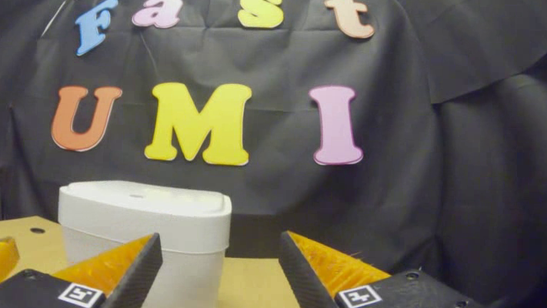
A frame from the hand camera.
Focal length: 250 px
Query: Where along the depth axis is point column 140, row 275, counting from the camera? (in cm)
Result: 10.2 cm.
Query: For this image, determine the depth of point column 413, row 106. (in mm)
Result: 785 mm.
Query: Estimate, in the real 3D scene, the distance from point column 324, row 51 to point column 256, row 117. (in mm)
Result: 386 mm.
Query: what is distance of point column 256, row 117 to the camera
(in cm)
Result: 77.6 cm.
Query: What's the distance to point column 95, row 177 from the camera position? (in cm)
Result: 68.3 cm.
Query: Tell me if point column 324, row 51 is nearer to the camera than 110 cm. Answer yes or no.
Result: Yes.
